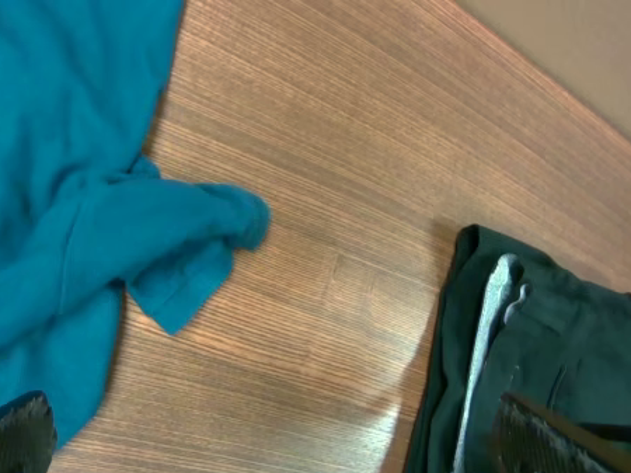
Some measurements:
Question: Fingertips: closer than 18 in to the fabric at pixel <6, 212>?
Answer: yes

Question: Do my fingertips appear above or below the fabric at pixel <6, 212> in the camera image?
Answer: below

